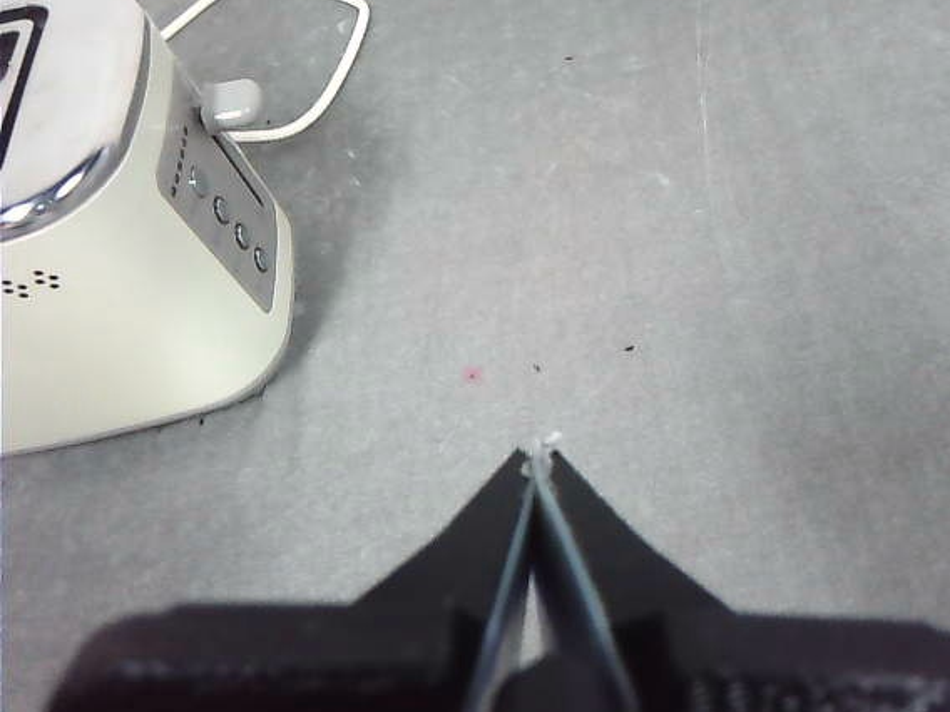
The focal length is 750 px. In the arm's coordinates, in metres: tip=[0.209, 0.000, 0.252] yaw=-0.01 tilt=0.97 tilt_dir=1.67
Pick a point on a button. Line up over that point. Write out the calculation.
Button: at (231, 102)
Spot straight below the gripper: (626, 685)
Gap right in the image ≈ -0.166 m
Gap up in the image ≈ 0.231 m
Image right, in the arm's axes = (cos(yaw), sin(yaw)) = (cos(-0.01), sin(-0.01)) = (1.000, -0.010)
Image up, in the arm's axes = (-sin(yaw), cos(yaw)) = (0.010, 1.000)
Move = gap right × image right + gap up × image up = -0.166 × (1.000, -0.010) + 0.231 × (0.010, 1.000) = (-0.164, 0.233) m
Goal = tip + move = (0.209, 0.000) + (-0.164, 0.233) = (0.045, 0.233) m
Distance to move = √((-0.164)² + 0.233²) = 0.285 m
Lined up before the move (within 0.02 m)? 0.285 ≥ 0.02, so no
